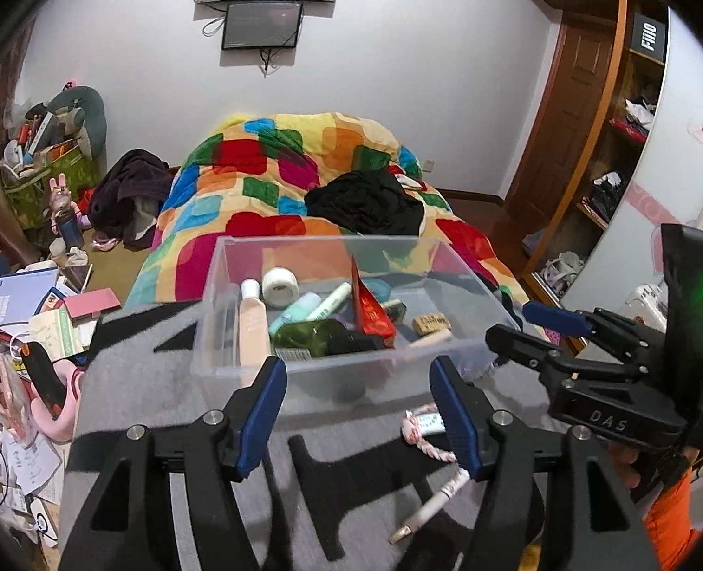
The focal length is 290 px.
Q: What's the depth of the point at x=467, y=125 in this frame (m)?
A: 1.764 meters
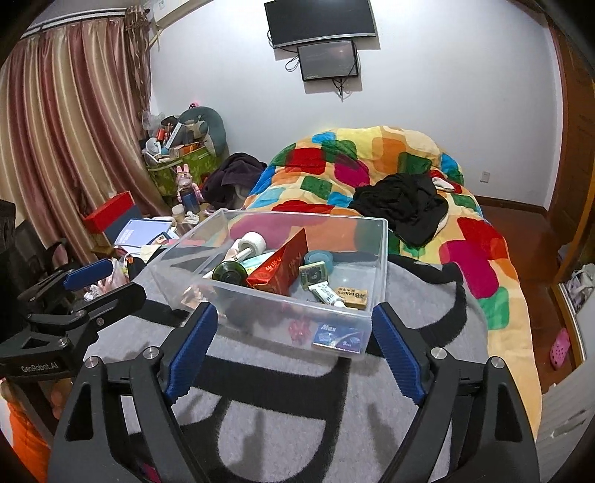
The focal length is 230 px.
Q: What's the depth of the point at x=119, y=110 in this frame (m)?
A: 1.285 meters
